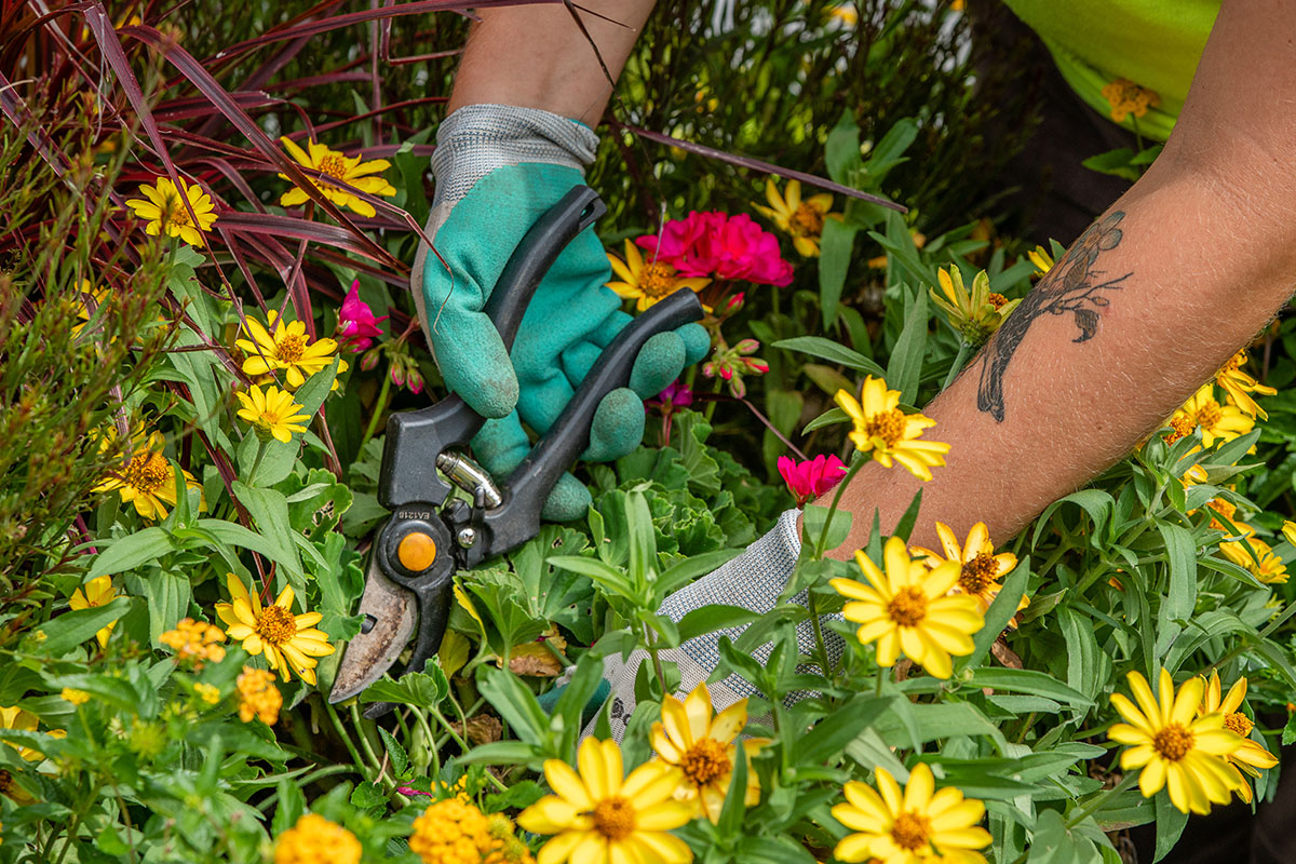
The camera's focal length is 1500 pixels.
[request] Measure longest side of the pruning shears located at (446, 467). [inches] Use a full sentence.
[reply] In real life, the pruning shears located at (446, 467) is about 7.8 inches long.
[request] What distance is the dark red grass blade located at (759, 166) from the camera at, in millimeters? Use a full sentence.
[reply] Looking through the camera, the dark red grass blade located at (759, 166) is about 593 millimeters away.
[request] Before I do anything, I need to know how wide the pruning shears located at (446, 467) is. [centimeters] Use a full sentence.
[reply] To fit around the pruning shears located at (446, 467), the fingers should spread 6.2 centimeters.
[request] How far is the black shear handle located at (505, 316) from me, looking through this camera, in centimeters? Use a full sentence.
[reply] In camera coordinates, the black shear handle located at (505, 316) has a depth of 54.9 centimeters.
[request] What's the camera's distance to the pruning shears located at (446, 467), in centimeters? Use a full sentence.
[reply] The pruning shears located at (446, 467) sits 53.0 centimeters from the camera.
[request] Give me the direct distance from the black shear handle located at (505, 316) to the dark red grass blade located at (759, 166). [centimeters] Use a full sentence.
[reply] The distance from the black shear handle located at (505, 316) to the dark red grass blade located at (759, 166) is 12.3 centimeters.
